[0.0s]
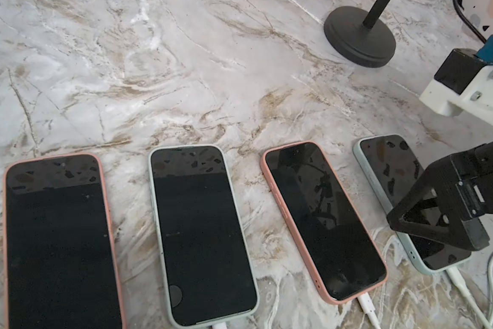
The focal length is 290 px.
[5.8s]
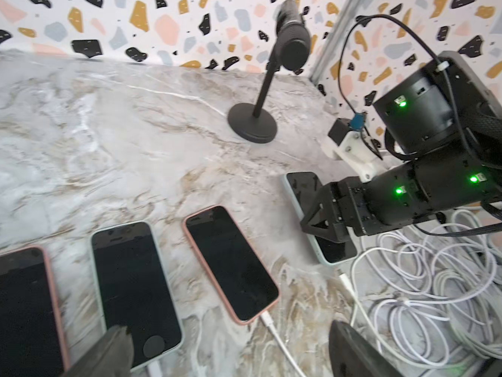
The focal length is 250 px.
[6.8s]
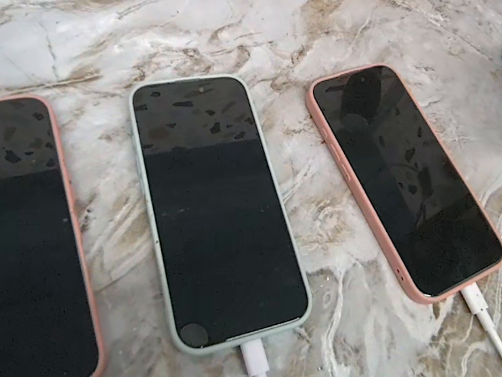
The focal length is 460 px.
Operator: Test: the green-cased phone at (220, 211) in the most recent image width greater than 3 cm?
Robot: yes
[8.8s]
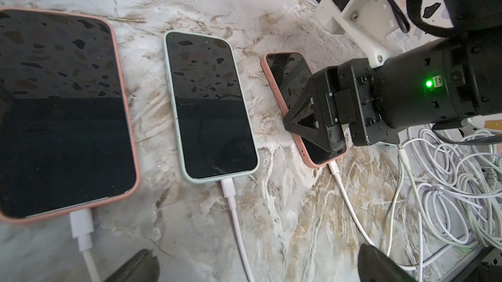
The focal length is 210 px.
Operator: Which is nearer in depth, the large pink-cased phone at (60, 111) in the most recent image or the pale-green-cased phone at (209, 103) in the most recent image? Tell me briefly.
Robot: The large pink-cased phone is nearer the lens.
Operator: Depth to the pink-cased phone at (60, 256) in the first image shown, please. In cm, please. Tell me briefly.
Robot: The depth is 20.9 cm.
